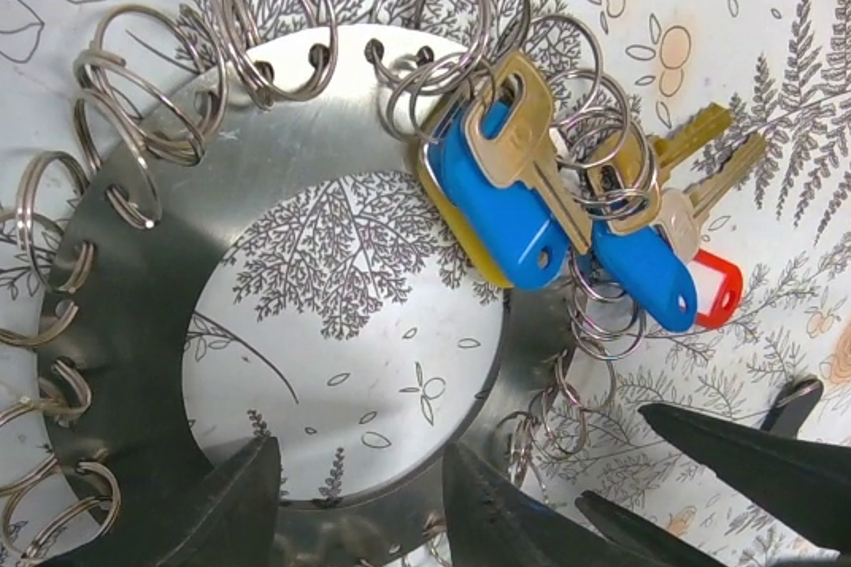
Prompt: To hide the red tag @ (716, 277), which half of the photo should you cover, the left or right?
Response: Right.

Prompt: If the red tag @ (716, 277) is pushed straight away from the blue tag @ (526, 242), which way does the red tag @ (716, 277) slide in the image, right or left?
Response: Right.

